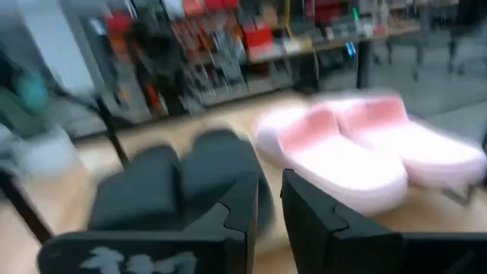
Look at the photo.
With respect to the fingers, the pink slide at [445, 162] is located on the right.
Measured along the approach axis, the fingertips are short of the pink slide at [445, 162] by twelve centimetres.
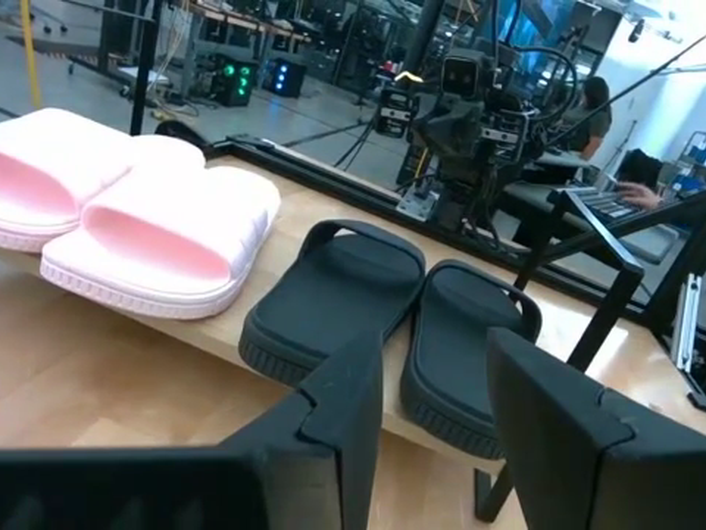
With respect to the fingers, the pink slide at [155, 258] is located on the left.
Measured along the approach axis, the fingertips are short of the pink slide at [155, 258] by sixteen centimetres.
